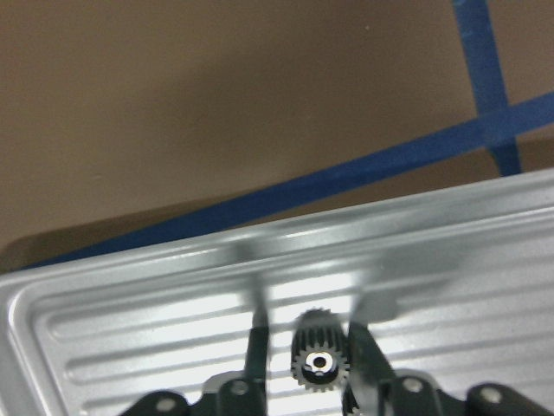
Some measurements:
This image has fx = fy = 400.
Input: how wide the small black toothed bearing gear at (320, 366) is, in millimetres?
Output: 20 mm
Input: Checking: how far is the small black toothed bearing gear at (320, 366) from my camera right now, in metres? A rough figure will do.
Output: 0.15 m
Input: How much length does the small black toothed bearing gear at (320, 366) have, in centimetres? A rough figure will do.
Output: 3 cm
